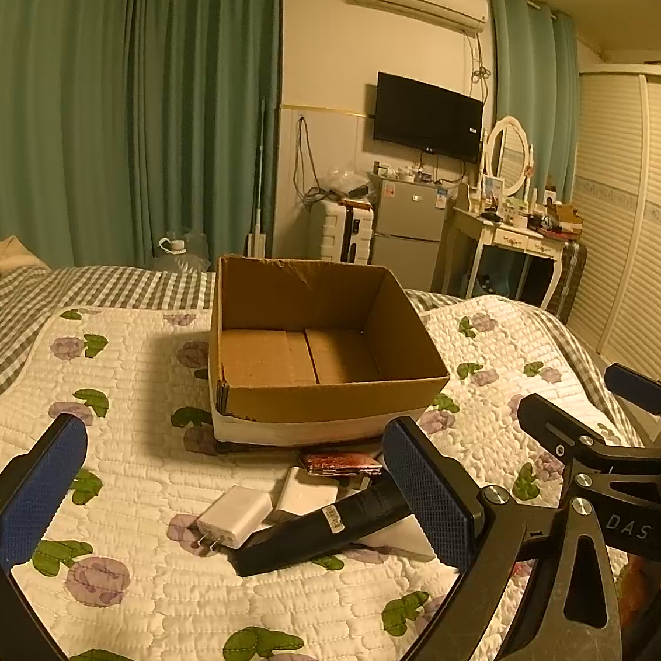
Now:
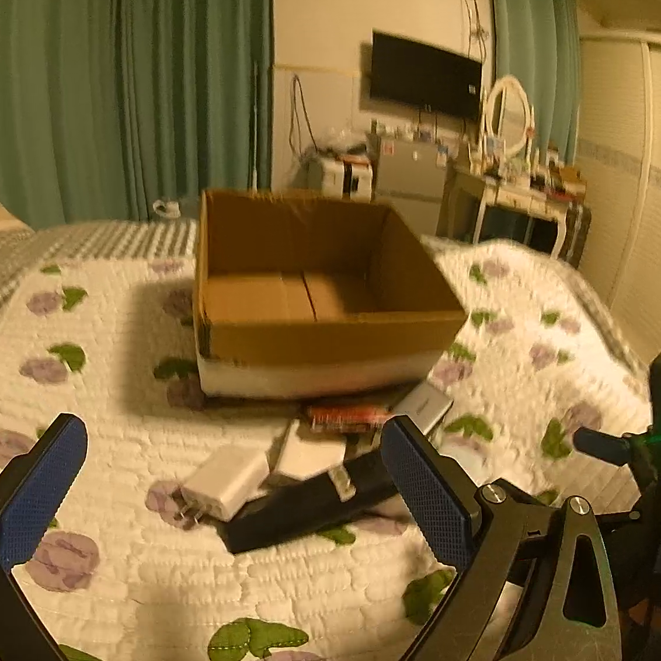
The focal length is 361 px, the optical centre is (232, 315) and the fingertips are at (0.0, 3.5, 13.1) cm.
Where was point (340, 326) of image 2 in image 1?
[337, 388]
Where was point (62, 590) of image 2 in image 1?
[99, 605]
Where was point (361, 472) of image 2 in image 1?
[350, 510]
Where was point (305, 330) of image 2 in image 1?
[308, 394]
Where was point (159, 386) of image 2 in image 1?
[176, 433]
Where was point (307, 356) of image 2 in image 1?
[308, 413]
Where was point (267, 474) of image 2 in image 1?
[270, 511]
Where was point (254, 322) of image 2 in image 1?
[265, 386]
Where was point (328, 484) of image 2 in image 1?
[321, 519]
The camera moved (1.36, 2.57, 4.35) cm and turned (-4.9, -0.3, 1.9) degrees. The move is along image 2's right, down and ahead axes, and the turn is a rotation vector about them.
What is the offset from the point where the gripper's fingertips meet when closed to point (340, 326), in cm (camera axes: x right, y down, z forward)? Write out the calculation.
Match in image 1: (337, 388)
Lens distortion: too large to triangulate
Depth ≈ 22.9 cm
Right of the camera = (x - centre x) · depth / focal length = (340 - 232) · 22.9 / 361 = 6.9 cm
Down from the camera = (y - centre y) · depth / focal length = (326 - 315) · 22.9 / 361 = 0.7 cm
From the fingertips = (right, down, depth) - fingertips = (6.9, 0.7, 22.9) - (0.0, 3.5, 13.1) = (6.9, -2.8, 9.8) cm
Between the fingers? no
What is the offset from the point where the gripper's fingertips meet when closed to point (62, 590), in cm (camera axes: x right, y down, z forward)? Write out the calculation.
Match in image 1: (99, 605)
Lens distortion: too large to triangulate
Depth ≈ 14.1 cm
Right of the camera ≈ -9.6 cm
Down from the camera ≈ 15.5 cm
From the fingertips = (right, down, depth) - fingertips = (-9.6, 15.5, 14.1) - (0.0, 3.5, 13.1) = (-9.6, 12.0, 1.0) cm
Between the fingers? no
